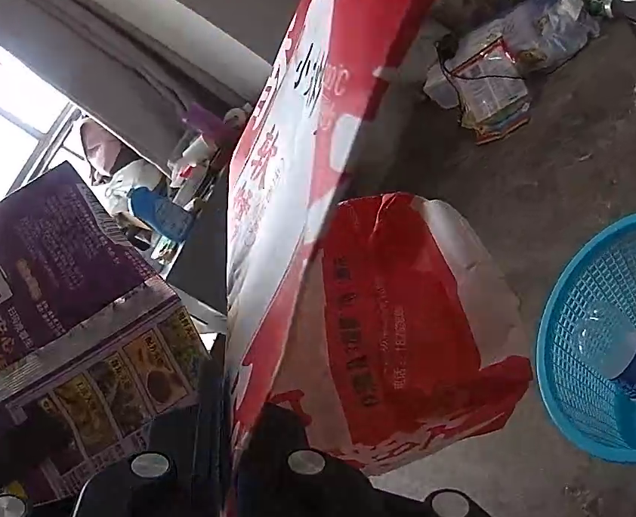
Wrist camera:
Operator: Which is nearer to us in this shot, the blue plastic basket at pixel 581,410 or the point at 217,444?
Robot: The point at 217,444 is nearer the lens.
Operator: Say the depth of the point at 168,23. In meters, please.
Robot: I'd estimate 1.21 m.
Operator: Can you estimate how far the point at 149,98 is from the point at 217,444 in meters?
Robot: About 1.56 m, straight-line.
